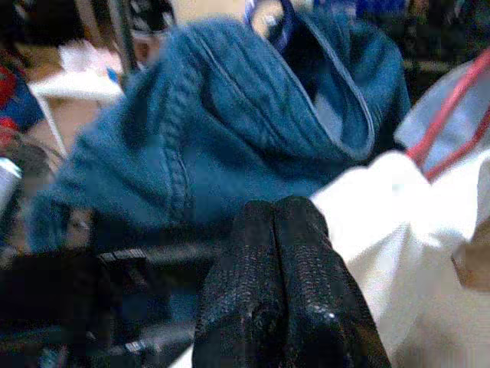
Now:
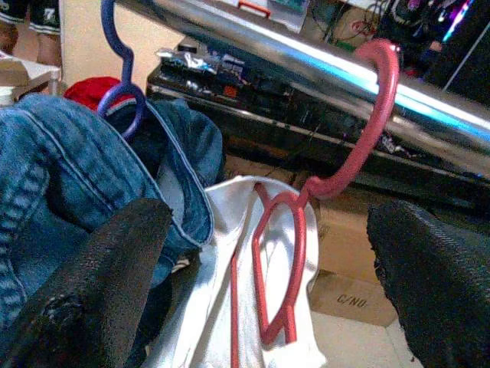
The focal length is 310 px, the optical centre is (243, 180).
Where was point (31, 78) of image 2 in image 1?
hidden
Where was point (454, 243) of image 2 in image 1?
on the gripper
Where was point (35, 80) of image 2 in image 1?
hidden
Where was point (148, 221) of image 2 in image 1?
on the gripper
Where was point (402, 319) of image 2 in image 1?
on the gripper
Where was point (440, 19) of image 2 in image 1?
out of view
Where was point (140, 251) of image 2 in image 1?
on the gripper
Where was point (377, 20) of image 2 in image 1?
out of view
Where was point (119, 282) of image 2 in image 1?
on the gripper
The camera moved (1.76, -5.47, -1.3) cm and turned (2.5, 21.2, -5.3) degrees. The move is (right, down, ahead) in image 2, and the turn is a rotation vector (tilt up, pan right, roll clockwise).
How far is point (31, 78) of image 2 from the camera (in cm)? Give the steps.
Match in image 1: hidden, so can't triangulate
Depth by eye ~ 95.0 cm
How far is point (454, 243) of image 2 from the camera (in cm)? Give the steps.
Match in image 1: it moves with the camera, so can't triangulate
Depth by eye ~ 7.2 cm
